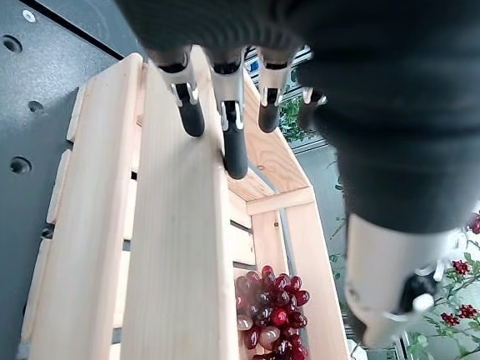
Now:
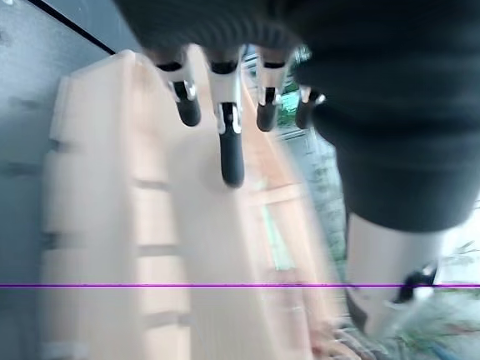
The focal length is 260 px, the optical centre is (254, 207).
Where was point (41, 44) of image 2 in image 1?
[60, 56]
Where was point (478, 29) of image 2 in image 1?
on the gripper
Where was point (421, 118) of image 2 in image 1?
on the gripper
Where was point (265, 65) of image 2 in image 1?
on the gripper
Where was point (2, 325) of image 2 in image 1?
out of view
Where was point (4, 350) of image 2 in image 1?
out of view
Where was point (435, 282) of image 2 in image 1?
moved
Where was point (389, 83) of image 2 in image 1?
on the gripper
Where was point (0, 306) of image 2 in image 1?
out of view
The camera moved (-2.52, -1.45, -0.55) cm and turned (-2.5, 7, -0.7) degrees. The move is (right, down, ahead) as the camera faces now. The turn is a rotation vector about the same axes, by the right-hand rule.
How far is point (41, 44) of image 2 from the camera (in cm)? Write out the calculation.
Same point in image 1: (60, 56)
Lens distortion: small
Without the rotation = (60, 56) rotated by (2.5, -7, 0.7) degrees = (1, 19)
Parallax in x = 1 - 41 = -40 px
Pixels from centre = 1 - 254 = -253 px
Depth = (focal length * move right - pixels from centre * move ahead) / parallax = (260 * (-2.52) - (-253) * (-0.55)) / (-40) = (-655.2 - 139.15) / (-40) = -794.35 / (-40) = 19.9 cm
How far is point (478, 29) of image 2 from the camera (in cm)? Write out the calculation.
Same point in image 1: it moves with the camera, so can't triangulate
Depth by eye ~ 4.2 cm
